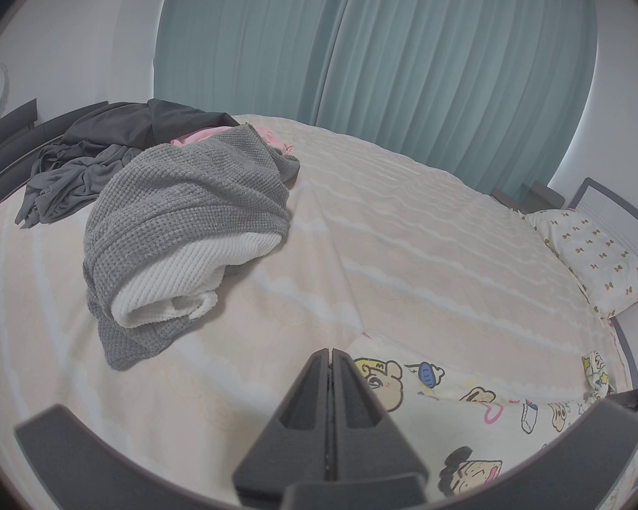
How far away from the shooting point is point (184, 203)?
0.103 m

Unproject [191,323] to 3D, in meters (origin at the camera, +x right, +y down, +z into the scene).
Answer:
(-0.081, 0.044, 0.109)

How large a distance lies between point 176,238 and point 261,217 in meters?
0.078

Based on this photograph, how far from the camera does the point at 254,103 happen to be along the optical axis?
1.116 meters

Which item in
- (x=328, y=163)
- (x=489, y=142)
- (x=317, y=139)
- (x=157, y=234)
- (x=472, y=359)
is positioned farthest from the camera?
(x=489, y=142)

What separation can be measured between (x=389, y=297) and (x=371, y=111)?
4.074 feet

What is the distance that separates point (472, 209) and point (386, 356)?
1.884 feet

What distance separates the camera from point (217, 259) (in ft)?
0.385

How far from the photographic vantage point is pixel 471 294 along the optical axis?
0.193 m

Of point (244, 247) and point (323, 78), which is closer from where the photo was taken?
point (244, 247)

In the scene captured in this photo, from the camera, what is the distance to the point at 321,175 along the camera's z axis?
36.3 centimetres

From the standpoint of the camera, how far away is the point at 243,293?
0.141 metres

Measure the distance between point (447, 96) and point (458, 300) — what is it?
1.281 meters

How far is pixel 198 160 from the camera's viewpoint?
121 millimetres

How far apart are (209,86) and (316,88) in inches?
34.60

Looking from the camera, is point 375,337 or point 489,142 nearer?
point 375,337

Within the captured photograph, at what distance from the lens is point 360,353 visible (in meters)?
0.112

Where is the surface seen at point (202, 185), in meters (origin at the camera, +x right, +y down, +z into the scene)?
(-0.077, -0.046, 0.115)

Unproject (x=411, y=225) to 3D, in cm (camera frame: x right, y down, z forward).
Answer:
(14.4, -4.6, 28.7)

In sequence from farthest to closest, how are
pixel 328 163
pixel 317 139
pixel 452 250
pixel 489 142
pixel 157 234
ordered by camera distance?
pixel 489 142 → pixel 317 139 → pixel 328 163 → pixel 452 250 → pixel 157 234

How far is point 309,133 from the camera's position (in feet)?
2.374

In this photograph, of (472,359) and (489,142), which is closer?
(472,359)

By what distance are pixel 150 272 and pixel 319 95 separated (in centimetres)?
133.5
